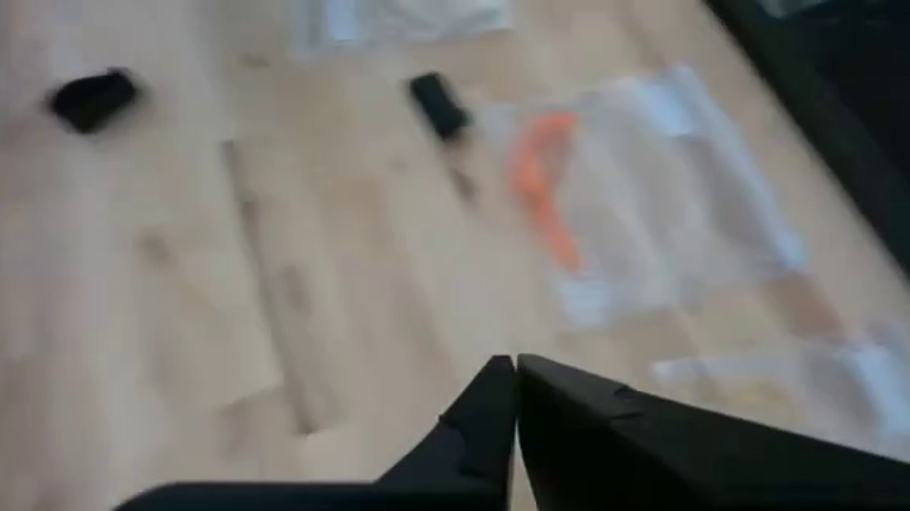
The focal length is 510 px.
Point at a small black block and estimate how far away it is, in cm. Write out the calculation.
Pixel: (90, 101)
Edges: (63, 122), (125, 73)
Apparent span = sqrt((125 - 63)^2 + (122 - 73)^2) = 79 px
Actual span: about 4.9 cm
Distance from the camera = focal length * actual span / apparent span = 510 * 4.9 / 79 = 31.6 cm
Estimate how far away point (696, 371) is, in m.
0.281
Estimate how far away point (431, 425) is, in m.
0.271
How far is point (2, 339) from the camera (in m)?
0.284
